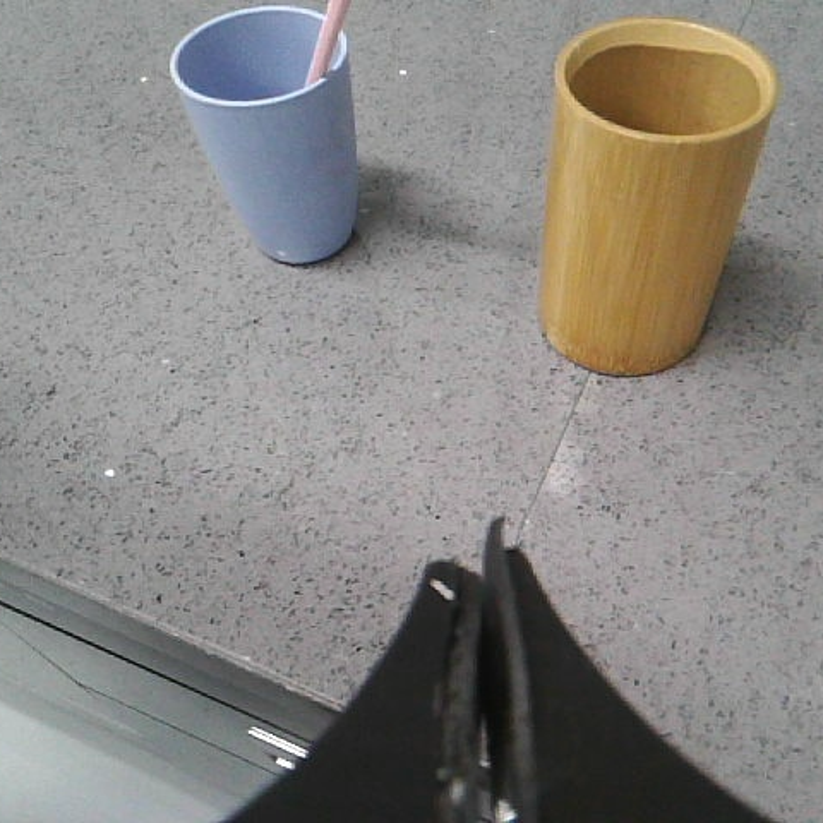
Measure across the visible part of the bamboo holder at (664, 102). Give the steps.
Real size ≈ 7.7 cm
Opposite edges: (549, 166), (734, 225)
Size in the image = √((734 - 549)² + (225 - 166)²) = 194 px
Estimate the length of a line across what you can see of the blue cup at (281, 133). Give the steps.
Real size ≈ 7.1 cm
Opposite edges: (211, 162), (352, 104)
Size in the image = √((352 - 211)² + (162 - 104)²) = 152 px
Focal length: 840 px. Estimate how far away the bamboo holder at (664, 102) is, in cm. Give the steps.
Depth = focal length × real size / size in the image = 840 × 7.7 / 194 = 33.3 cm
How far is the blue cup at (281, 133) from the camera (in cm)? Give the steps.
Depth = focal length × real size / size in the image = 840 × 7.1 / 152 = 39.2 cm
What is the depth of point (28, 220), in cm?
47.7
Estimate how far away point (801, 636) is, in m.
0.320
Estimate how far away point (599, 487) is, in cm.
36.1
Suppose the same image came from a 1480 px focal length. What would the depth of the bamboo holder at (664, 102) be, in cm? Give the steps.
Depth = focal length × real size / size in the image = 1480 × 7.7 / 194 = 58.7 cm
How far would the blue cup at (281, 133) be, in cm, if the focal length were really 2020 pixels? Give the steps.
Depth = focal length × real size / size in the image = 2020 × 7.1 / 152 = 94.4 cm
